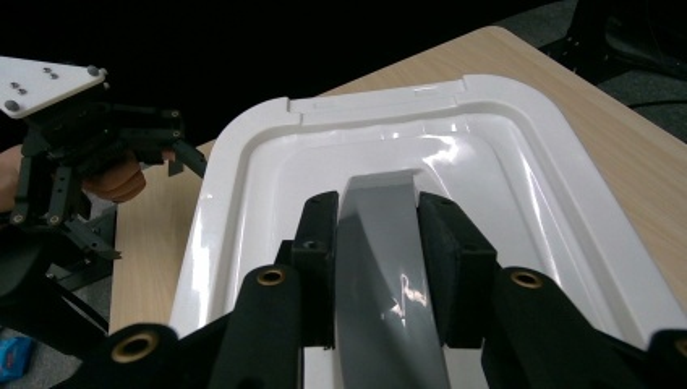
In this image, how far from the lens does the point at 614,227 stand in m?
0.105

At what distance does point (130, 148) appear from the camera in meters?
0.309

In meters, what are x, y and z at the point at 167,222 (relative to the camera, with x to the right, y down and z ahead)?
(-0.215, 0.035, 0.429)

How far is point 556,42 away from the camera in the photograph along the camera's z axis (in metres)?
1.423

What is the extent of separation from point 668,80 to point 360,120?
1.694m

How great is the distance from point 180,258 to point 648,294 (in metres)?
0.402

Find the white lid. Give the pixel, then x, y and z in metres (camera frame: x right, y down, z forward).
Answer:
(503, 162), at (0.070, -0.014, 0.154)

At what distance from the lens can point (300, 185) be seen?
16.4cm

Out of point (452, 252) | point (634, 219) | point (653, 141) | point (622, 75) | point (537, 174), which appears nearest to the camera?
point (452, 252)

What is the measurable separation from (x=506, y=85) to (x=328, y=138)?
0.298 ft

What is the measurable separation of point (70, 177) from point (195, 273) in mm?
225

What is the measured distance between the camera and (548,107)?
0.525ft

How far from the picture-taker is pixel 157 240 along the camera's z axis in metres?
0.416

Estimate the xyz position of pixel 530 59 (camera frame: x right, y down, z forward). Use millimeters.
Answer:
(252, -182, 471)

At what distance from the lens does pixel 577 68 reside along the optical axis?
4.606 feet

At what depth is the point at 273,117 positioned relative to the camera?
0.177 meters

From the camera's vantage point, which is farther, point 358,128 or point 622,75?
point 622,75
